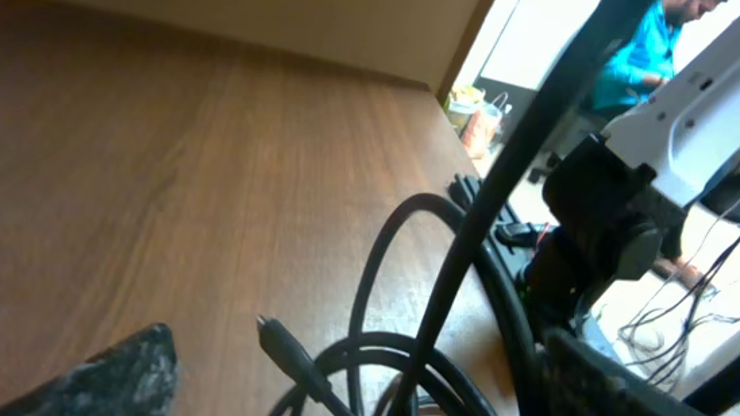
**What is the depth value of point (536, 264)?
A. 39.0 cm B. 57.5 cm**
A. 39.0 cm

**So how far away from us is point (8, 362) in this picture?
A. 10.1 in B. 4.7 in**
A. 10.1 in

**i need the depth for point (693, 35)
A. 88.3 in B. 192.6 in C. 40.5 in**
A. 88.3 in

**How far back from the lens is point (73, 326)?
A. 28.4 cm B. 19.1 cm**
A. 28.4 cm

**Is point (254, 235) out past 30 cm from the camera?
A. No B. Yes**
B. Yes

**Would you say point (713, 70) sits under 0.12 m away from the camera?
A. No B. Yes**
A. No

